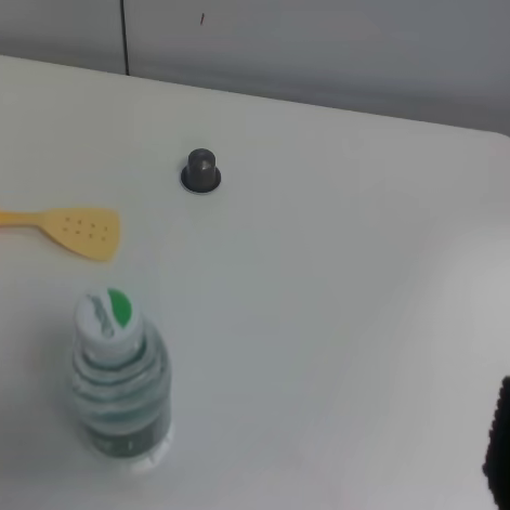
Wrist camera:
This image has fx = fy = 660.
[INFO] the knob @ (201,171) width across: 3.4 cm
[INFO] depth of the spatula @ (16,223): 52.7 cm
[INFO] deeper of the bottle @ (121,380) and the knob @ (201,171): the knob
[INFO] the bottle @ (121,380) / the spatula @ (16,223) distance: 23.9 cm
